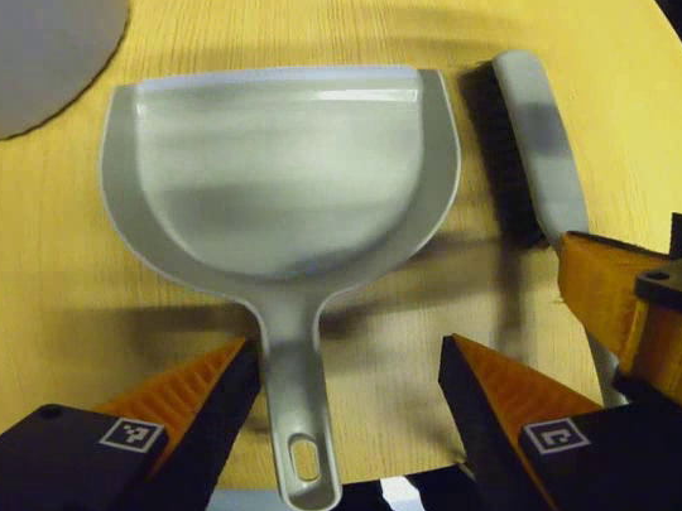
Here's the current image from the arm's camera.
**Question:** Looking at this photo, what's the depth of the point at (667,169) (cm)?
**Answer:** Maybe 21.1 centimeters.

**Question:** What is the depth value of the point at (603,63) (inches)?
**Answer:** The point at (603,63) sits about 8.4 inches away.

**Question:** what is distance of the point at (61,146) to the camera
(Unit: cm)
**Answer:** 18.8 centimeters, roughly.

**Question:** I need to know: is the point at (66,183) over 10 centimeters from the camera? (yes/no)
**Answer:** yes

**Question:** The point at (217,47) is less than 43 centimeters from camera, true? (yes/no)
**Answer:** yes

